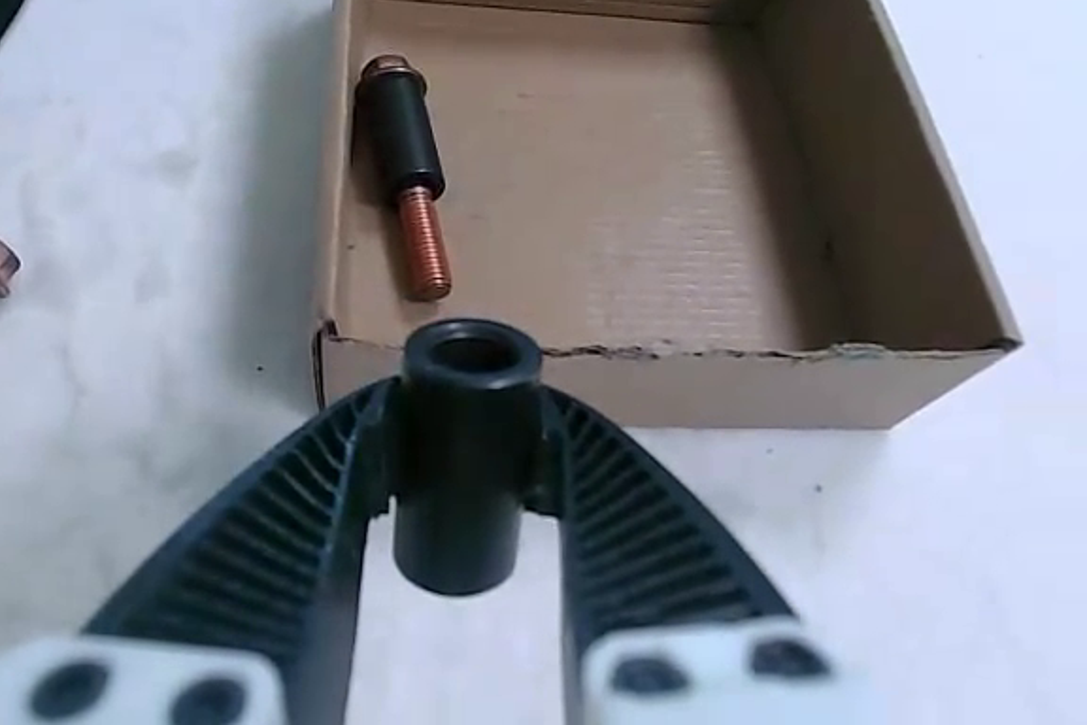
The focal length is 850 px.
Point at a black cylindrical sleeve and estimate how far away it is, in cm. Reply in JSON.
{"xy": [468, 463], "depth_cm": 12.4}
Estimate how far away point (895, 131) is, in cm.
24.2
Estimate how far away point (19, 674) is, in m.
0.07
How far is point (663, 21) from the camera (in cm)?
31.7
